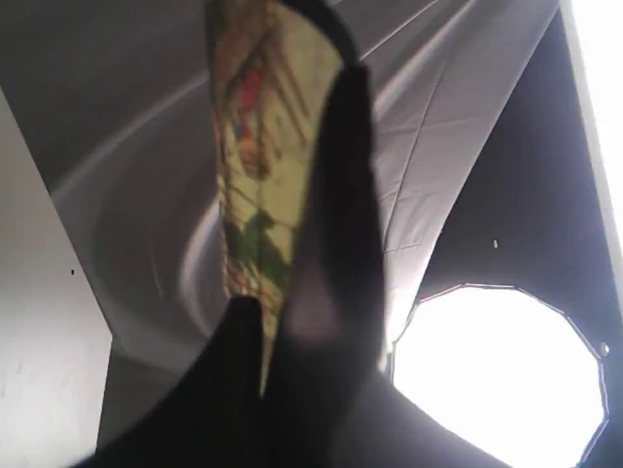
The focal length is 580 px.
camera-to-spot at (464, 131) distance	1.80 meters
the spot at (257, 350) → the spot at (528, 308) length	3.02 meters
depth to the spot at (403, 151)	1.80 meters
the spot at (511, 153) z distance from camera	3.10 meters
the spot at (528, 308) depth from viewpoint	2.91 meters
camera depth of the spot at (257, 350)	0.09 meters
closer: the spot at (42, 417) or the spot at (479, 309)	The spot at (42, 417)
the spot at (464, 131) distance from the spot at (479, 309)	1.36 meters
